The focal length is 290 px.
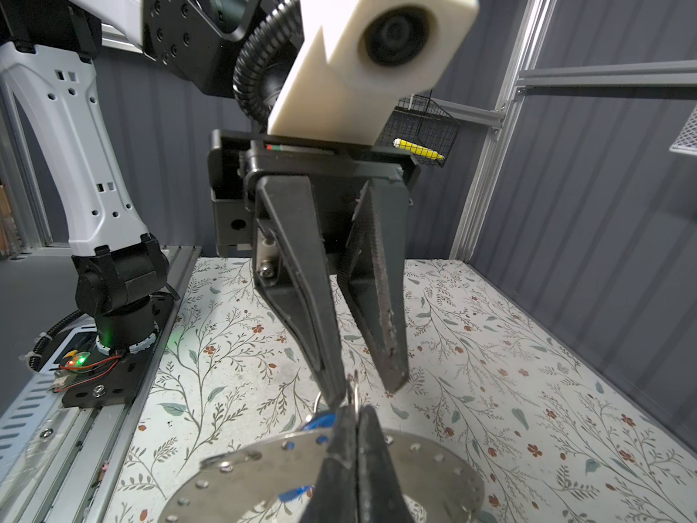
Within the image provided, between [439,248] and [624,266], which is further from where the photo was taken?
[439,248]

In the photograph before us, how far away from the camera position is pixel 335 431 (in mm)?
80

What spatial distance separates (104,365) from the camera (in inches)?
15.13

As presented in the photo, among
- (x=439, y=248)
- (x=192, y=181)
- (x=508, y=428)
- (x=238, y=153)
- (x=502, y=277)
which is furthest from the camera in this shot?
(x=439, y=248)

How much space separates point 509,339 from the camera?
566 mm

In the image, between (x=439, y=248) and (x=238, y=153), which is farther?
(x=439, y=248)

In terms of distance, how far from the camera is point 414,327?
0.561m

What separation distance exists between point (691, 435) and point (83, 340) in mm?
909

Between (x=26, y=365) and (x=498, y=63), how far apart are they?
1007mm

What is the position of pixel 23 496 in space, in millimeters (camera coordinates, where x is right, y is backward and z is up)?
(-286, -273, -194)

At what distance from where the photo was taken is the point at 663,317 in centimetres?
45.9

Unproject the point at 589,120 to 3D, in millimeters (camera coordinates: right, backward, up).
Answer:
(482, -563, 265)

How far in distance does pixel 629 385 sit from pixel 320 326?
0.668 m

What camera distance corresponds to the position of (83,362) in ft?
1.270

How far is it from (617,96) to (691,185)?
20.0 centimetres

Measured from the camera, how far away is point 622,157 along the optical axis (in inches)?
20.07

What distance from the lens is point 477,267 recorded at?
871 mm

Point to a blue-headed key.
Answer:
(317, 423)

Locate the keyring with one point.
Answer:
(434, 471)
